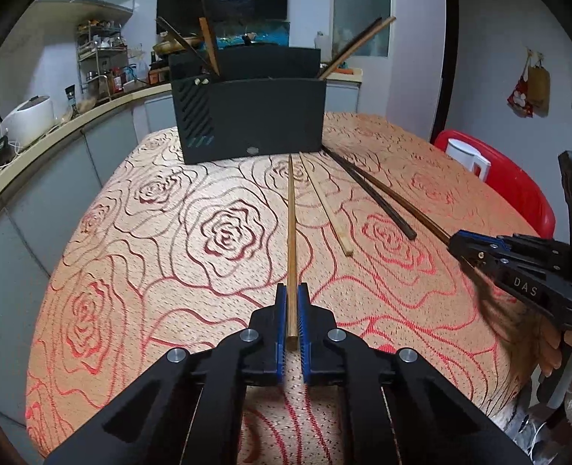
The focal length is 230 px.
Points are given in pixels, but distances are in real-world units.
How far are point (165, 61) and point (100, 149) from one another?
634mm

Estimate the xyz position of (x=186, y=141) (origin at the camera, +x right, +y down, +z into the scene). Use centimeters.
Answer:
(-13.9, -12.7, 28.2)

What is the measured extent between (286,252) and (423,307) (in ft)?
0.369

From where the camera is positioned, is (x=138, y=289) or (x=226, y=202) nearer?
(x=138, y=289)

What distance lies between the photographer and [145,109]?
87.8cm

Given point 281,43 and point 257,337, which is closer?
point 257,337

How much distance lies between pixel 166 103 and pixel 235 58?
90.9 cm

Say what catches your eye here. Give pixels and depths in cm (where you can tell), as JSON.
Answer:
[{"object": "rice cooker", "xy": [28, 118]}, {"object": "rose-patterned tablecloth", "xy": [177, 248], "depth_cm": 17.8}, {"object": "long light-brown chopstick", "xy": [291, 226], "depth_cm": 19.7}, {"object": "black chopstick", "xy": [392, 214], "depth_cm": 21.2}, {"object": "black utensil holder", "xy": [252, 118], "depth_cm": 27.9}, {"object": "white jug", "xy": [468, 159], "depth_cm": 54.6}]

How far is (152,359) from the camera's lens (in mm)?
107

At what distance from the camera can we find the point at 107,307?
0.129 metres

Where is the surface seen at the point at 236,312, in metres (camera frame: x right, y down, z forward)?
(-0.031, 0.051, 0.138)

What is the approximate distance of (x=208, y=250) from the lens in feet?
0.583

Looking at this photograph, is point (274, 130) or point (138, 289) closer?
point (138, 289)

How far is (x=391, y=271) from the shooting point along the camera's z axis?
162 mm

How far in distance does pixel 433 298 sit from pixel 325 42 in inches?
65.86

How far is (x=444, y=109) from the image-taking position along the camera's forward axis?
1622 millimetres

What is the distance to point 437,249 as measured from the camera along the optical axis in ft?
0.590

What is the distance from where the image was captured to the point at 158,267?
0.162 metres
